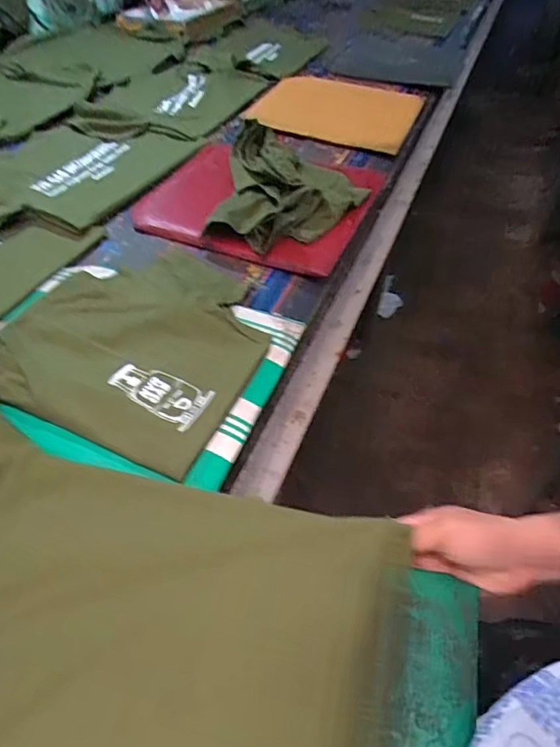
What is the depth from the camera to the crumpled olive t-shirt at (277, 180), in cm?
100.3
